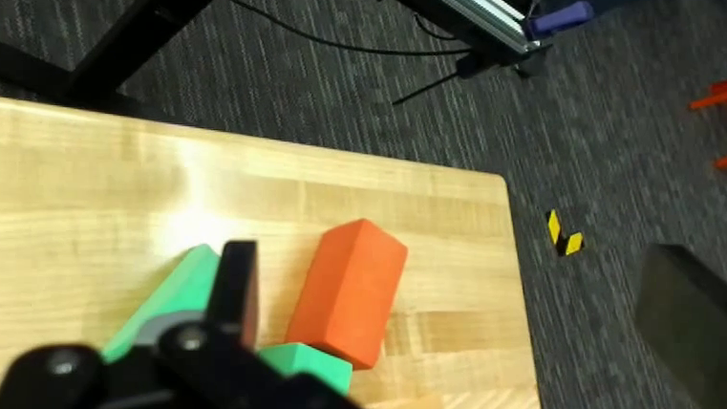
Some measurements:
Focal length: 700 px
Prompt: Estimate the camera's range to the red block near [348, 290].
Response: ~0.37 metres

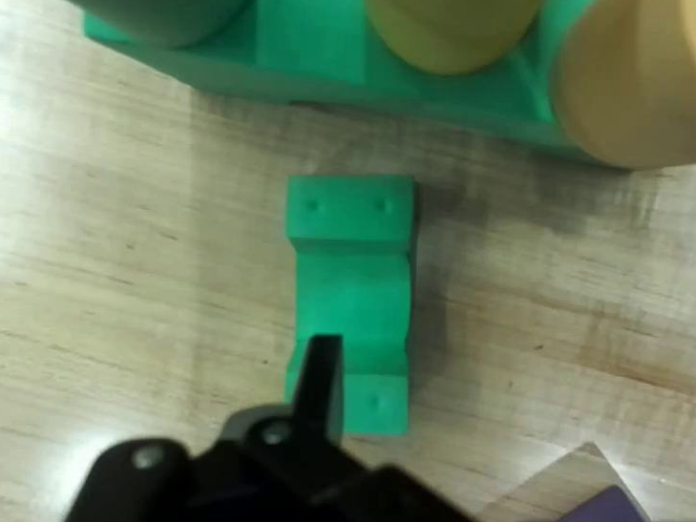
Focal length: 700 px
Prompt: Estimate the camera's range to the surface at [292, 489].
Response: ~0.10 metres

